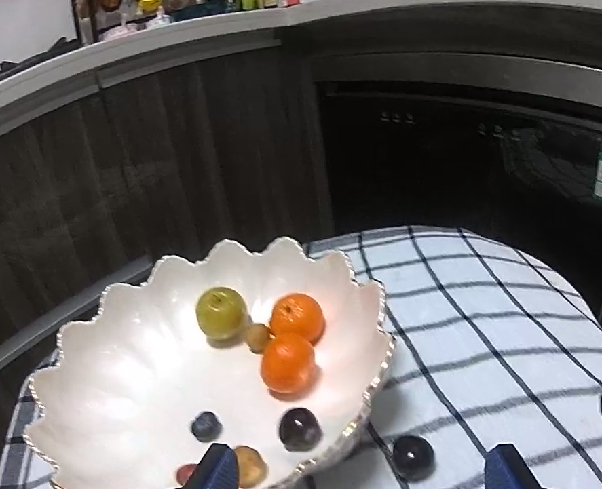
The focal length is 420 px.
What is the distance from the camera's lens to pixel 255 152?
0.817m

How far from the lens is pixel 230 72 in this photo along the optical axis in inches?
28.76

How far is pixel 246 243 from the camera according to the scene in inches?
33.89

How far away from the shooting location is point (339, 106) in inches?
30.66

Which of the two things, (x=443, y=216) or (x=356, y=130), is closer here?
(x=443, y=216)

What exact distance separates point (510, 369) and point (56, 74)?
69.3cm

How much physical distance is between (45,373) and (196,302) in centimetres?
15.0

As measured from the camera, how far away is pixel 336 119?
0.801 metres

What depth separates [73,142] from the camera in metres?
0.590

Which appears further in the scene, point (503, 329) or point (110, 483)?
point (503, 329)

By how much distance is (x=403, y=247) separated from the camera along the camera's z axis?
0.477m

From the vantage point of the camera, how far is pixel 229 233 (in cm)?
83.0

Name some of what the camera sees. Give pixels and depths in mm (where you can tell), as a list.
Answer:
- blueberry (207, 426): 270 mm
- dark grape (300, 427): 246 mm
- small brownish fruit (258, 336)
- white scalloped bowl (108, 368): 335 mm
- yellowish grape (249, 464): 225 mm
- green fruit (220, 312): 354 mm

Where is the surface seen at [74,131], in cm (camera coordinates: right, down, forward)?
(-36.3, -20.0, 58.6)

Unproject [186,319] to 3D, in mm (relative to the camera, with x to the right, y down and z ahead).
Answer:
(-112, 68, 392)

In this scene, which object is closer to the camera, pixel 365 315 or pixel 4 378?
pixel 365 315

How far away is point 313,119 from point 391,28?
278mm

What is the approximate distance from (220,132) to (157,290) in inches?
17.43
